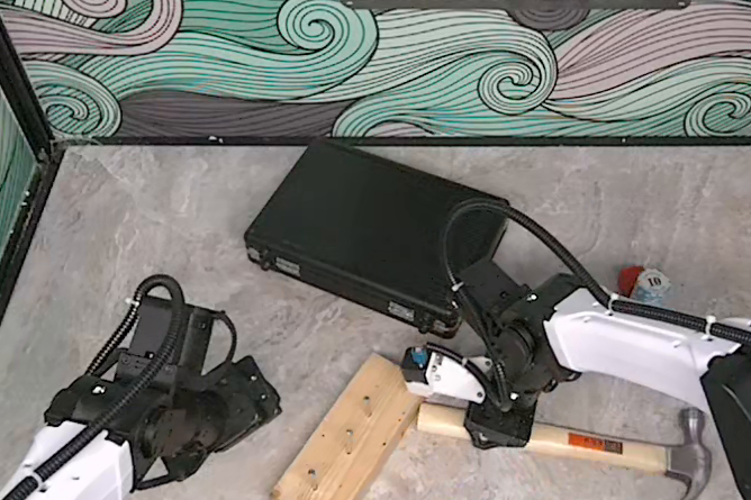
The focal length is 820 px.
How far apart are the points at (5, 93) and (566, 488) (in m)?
0.924
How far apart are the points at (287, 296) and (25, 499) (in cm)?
56.3
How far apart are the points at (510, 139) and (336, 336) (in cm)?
45.2
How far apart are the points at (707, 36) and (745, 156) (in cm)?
20.1
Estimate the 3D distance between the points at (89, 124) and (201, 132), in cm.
17.3
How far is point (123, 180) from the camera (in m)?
1.193
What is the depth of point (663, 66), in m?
1.189
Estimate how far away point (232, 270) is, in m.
1.087
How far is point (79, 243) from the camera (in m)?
1.112
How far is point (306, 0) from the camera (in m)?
1.100
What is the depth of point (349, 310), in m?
1.041
